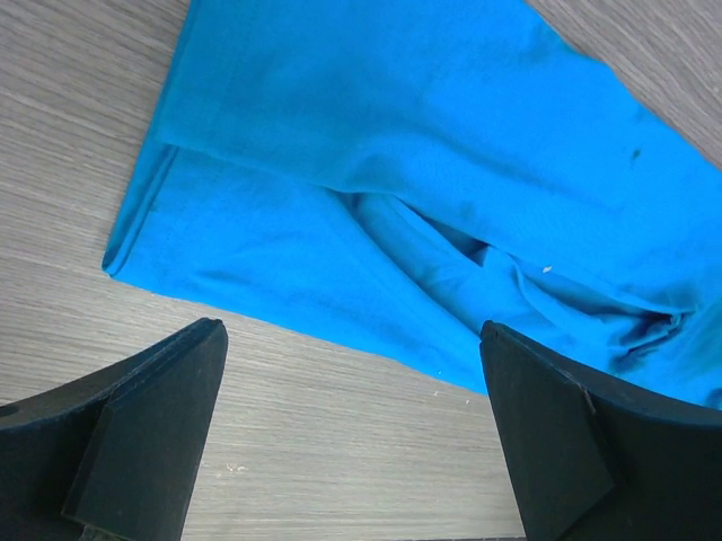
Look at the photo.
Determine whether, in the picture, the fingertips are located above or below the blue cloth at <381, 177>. The fingertips appear below the blue cloth at <381, 177> in the picture.
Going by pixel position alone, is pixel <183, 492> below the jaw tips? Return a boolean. True.
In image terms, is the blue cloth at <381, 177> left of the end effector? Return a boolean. false
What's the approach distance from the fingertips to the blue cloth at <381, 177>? Looks like 0.089 m.
